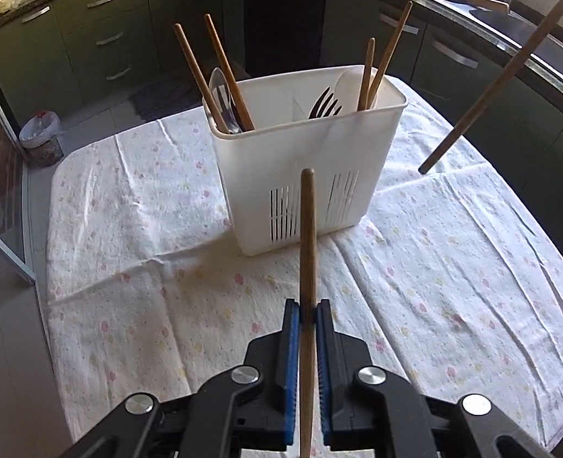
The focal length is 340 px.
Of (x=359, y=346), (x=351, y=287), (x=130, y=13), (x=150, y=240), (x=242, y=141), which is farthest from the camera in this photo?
(x=130, y=13)

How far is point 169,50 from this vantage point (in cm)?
162.0

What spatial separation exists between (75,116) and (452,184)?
1914 millimetres

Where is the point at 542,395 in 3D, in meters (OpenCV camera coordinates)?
(0.266, 0.175, 0.237)

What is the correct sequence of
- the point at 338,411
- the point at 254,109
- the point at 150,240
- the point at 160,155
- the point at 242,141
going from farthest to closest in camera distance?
the point at 160,155
the point at 150,240
the point at 254,109
the point at 242,141
the point at 338,411

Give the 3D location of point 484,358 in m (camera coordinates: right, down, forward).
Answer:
(0.196, 0.129, 0.269)

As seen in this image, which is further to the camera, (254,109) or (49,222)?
(49,222)

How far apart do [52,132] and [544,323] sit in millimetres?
1886

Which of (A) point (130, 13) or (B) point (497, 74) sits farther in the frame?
(A) point (130, 13)

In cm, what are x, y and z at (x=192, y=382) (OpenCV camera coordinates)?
(-7.9, 13.2, 26.3)

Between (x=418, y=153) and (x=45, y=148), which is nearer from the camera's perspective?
(x=418, y=153)

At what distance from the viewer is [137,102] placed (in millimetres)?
1692

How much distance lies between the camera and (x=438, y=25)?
2.046 feet

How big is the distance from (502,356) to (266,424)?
313 millimetres

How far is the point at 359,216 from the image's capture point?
339 millimetres

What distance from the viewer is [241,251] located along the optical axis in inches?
13.25

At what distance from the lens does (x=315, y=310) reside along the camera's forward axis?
0.12 meters

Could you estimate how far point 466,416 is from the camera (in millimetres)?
58

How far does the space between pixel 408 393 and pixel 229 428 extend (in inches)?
1.66

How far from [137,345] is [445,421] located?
28.3 cm

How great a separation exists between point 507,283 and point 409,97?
0.35 m

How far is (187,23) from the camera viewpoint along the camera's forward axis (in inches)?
60.83

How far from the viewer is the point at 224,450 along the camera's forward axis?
2.21 inches
